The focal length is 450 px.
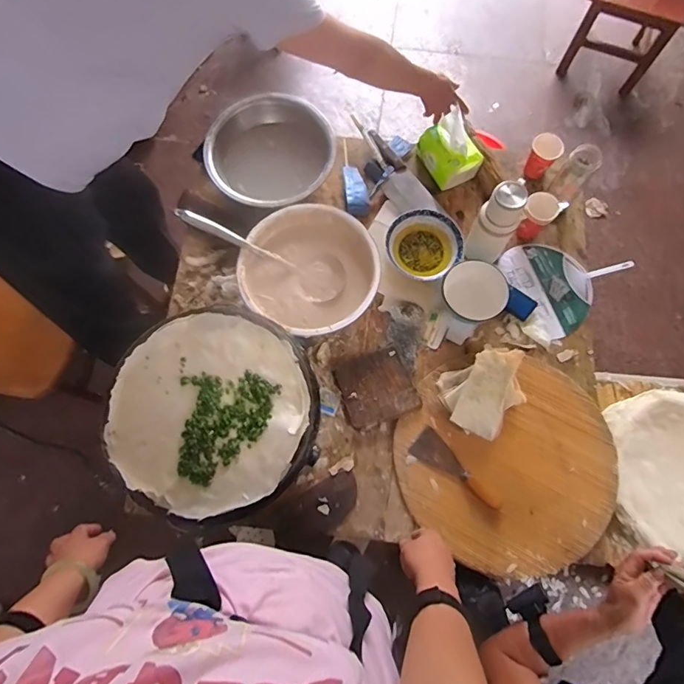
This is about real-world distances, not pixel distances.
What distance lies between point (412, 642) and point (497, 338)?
704mm

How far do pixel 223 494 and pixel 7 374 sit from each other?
68.9cm

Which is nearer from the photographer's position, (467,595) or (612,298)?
(467,595)

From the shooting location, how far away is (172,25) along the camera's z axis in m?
0.659

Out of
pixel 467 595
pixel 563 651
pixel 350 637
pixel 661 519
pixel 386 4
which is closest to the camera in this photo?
pixel 350 637

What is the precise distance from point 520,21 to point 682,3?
0.604 m

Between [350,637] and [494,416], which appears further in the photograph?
[494,416]

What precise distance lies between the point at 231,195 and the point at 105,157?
0.313m

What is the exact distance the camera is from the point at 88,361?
1238mm

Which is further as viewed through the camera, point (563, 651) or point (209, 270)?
point (209, 270)

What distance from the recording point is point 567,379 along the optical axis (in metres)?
0.997

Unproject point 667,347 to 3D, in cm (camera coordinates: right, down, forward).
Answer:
(115.7, 1.8, 162.0)

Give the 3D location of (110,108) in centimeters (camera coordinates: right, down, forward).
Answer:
(-36.6, -36.9, 71.1)

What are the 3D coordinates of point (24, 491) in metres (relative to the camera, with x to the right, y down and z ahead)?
(-0.996, 0.470, 1.421)

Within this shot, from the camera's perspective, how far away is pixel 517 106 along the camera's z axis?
1861mm

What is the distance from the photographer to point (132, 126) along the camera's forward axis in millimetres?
764

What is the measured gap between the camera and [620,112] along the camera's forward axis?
1.890 meters

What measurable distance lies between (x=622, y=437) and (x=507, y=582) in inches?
17.90

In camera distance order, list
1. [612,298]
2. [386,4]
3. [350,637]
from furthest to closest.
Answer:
[386,4], [612,298], [350,637]

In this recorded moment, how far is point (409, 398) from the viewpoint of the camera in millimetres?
986

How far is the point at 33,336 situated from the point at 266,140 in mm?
765

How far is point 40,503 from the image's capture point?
1.417 m

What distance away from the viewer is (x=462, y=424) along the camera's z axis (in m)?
0.931
